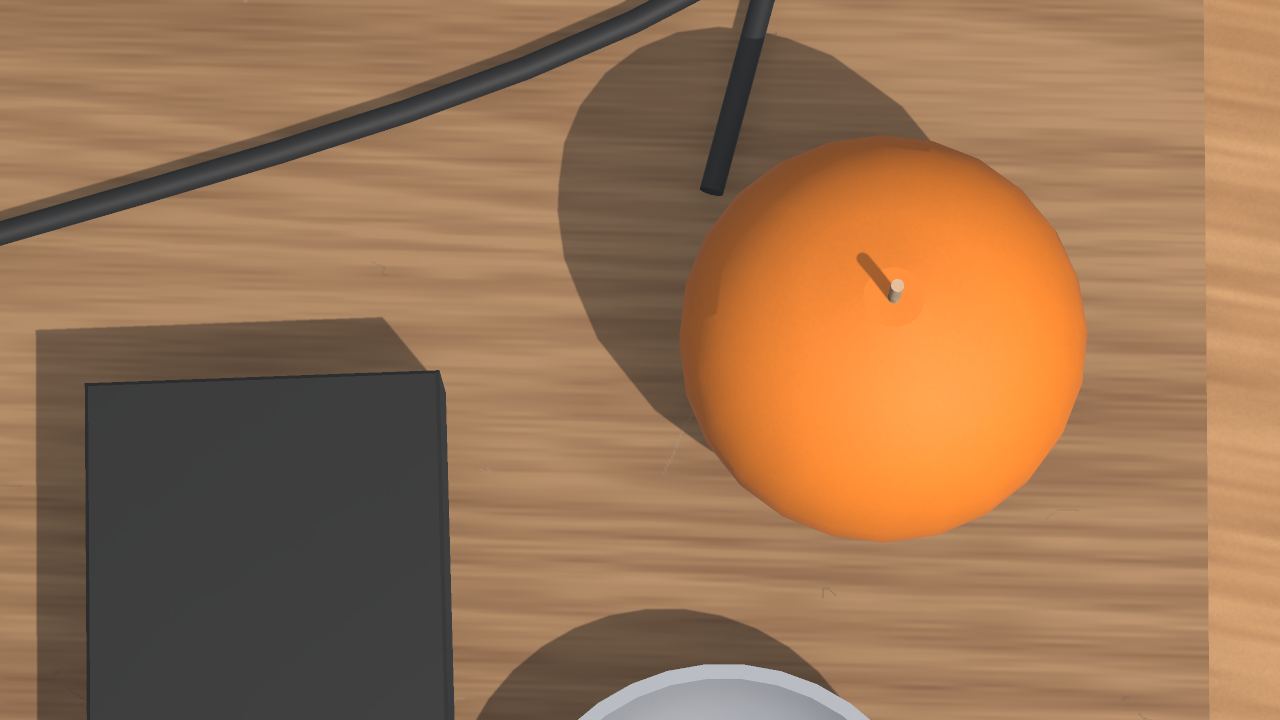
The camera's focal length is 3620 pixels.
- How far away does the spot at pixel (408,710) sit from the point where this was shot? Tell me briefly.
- Around 73.3 cm.
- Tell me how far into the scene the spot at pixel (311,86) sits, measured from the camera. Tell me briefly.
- 78.6 cm, roughly.
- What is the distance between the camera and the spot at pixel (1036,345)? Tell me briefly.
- Roughly 70.7 cm from the viewpoint.
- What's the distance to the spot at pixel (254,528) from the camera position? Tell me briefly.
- Close to 74.1 cm.
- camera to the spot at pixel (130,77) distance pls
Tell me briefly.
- 78.7 cm or so.
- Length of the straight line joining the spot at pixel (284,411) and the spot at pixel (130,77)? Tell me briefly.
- roughly 9.1 cm
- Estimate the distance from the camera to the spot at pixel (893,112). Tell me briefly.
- Roughly 78.5 cm from the viewpoint.
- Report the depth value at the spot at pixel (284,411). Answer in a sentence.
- It's about 74.6 cm away.
